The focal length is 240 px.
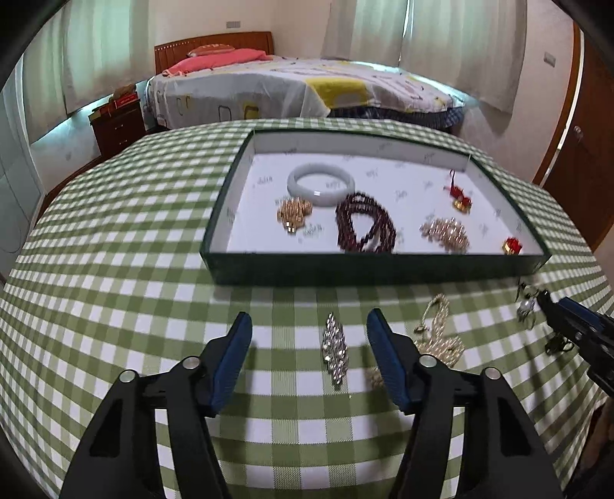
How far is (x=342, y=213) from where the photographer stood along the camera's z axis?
0.20 m

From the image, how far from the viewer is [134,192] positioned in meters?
0.23

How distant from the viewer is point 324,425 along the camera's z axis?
0.336 ft

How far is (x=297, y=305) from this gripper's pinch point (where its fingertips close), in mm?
21

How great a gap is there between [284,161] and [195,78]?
3.246 ft

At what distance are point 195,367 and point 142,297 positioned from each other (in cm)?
11.4

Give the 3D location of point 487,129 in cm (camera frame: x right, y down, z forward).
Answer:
(124.0, -89.0, 111.9)

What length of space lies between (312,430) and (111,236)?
0.822ft

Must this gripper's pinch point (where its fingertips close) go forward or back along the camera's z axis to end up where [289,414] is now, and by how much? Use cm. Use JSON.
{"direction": "back", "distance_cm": 2.5}

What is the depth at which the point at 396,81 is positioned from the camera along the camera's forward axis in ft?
2.79

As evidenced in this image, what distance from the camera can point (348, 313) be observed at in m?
0.15

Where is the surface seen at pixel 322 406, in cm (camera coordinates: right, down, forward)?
(0.7, 8.1, 10.9)

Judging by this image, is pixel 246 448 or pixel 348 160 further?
pixel 348 160

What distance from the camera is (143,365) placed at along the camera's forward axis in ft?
0.36

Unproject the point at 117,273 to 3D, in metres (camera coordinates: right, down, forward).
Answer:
(-0.168, 0.014, 0.153)

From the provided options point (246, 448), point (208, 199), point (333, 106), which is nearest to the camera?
point (246, 448)

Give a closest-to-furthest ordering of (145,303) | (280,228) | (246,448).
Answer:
1. (246,448)
2. (145,303)
3. (280,228)

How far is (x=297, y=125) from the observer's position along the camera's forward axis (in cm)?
38.0

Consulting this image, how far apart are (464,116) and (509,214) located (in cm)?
160.2

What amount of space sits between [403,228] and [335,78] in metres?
0.55

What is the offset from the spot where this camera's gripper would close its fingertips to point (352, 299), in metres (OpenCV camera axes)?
(0.029, -0.006, 0.025)

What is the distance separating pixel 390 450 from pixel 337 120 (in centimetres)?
52.8

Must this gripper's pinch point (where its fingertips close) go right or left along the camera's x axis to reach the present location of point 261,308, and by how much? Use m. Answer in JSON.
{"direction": "left", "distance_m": 0.031}

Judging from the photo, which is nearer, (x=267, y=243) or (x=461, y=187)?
(x=267, y=243)

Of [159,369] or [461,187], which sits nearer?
[159,369]

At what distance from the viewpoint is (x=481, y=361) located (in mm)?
123

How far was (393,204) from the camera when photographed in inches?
8.88
